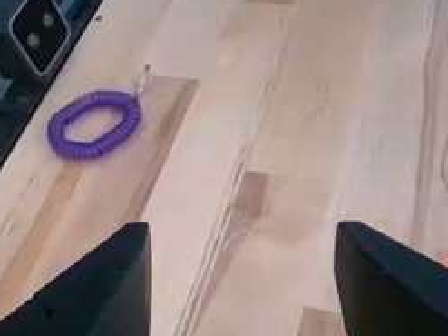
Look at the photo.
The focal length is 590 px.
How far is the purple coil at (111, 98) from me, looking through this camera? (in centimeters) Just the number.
34.2
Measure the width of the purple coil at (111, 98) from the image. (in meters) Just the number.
0.055
